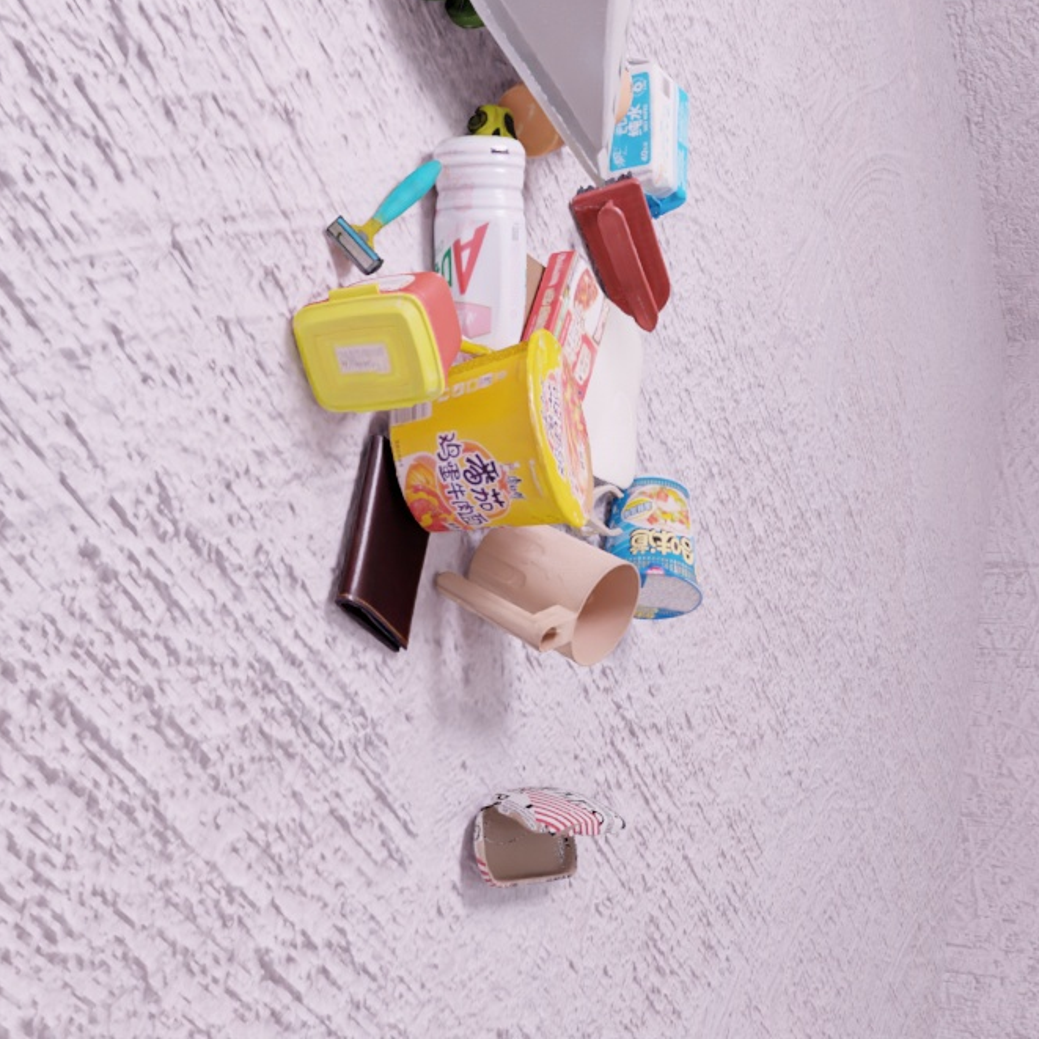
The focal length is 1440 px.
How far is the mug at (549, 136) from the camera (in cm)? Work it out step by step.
Opposite edges: (512, 127), (629, 73)
Physical size ≈ 10.6 cm
Size in pixels = √((629 − 512)² + (127 − 73)²) = 129 px
Distance = focal length × physical size / size in pixels = 1440 × 10.6 / 129 = 118.3 cm
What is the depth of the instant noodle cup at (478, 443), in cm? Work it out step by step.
Opposite edges: (389, 431), (585, 431)
Physical size ≈ 13.6 cm
Size in pixels = 585 − 389 = 196 px
Distance = focal length × physical size / size in pixels = 1440 × 13.6 / 196 = 99.9 cm
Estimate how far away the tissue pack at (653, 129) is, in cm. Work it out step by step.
Opposite edges: (655, 63), (653, 214)
Physical size ≈ 14.3 cm
Size in pixels = √((655 − 653)² + (214 − 63)²) = 151 px
Distance = focal length × physical size / size in pixels = 1440 × 14.3 / 151 = 136.4 cm
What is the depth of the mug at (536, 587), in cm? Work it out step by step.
Opposite edges: (441, 572), (608, 654)
Physical size ≈ 13.8 cm
Size in pixels = √((608 − 441)² + (654 − 572)²) = 186 px
Distance = focal length × physical size / size in pixels = 1440 × 13.8 / 186 = 106.8 cm
